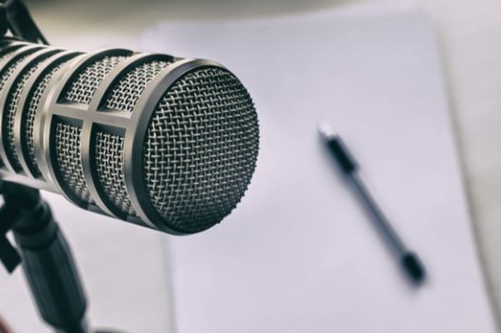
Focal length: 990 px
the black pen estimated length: 12.7 cm.
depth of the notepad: 66.6 cm.
